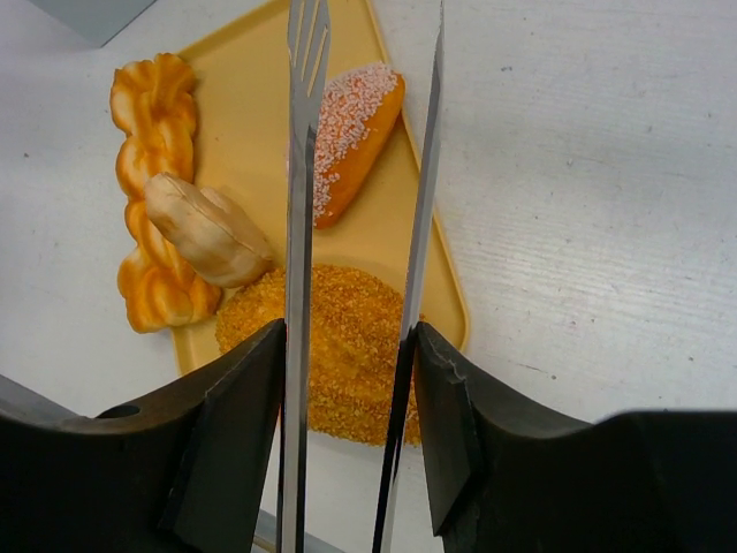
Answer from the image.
(1) With the camera as the reference point, is the tan bun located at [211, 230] farther or closer than the yellow tray located at [238, 62]?
Solution: Closer
(2) Picture-wise, does getting the tan bun to the yellow tray located at [238, 62] require moving it down or up?
Solution: Up
(3) The yellow tray located at [238, 62]: move left or right to align with the gripper?
Solution: Right
